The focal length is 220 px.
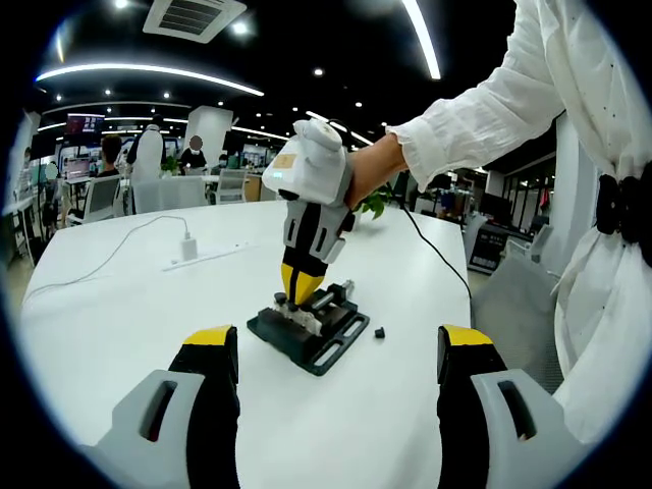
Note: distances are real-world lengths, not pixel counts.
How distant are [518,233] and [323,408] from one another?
305.7 cm

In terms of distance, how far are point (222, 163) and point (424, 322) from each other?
4.50 meters

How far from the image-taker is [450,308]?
16.09 inches

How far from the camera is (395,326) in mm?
339

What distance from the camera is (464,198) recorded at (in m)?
4.00

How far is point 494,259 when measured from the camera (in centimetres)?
232.6

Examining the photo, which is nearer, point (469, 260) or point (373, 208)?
point (373, 208)

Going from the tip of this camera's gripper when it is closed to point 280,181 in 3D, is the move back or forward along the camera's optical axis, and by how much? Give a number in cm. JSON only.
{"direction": "forward", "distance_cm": 6.7}

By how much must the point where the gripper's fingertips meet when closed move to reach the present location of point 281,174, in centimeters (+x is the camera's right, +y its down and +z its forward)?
(-5.0, -11.3, 6.4)

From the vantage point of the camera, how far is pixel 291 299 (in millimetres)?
261

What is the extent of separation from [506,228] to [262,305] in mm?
3069

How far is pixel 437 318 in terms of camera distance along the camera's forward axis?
1.216ft

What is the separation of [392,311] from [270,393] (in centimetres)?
27.3

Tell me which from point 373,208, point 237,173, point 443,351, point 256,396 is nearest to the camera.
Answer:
point 443,351

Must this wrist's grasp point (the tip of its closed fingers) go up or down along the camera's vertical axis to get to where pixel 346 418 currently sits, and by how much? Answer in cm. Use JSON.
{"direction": "down", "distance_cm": 13.2}

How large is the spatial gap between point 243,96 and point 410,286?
19.071 ft

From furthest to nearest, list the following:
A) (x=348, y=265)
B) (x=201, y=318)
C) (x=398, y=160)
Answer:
1. (x=348, y=265)
2. (x=201, y=318)
3. (x=398, y=160)

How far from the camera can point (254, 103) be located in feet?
15.43

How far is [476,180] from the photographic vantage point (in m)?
4.81

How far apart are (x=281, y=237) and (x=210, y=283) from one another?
0.36 m

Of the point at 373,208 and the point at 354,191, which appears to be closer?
the point at 354,191

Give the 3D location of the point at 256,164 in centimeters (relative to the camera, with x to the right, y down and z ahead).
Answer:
(-235.2, -217.6, 589.3)

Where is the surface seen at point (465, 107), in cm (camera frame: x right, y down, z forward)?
(15.2, -15.2, 18.4)

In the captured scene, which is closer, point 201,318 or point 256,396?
point 256,396

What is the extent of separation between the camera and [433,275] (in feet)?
1.90

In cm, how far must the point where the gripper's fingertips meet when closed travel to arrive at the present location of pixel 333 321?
19.2

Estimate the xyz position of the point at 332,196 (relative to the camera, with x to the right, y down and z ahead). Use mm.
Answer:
(-2, -39, 202)
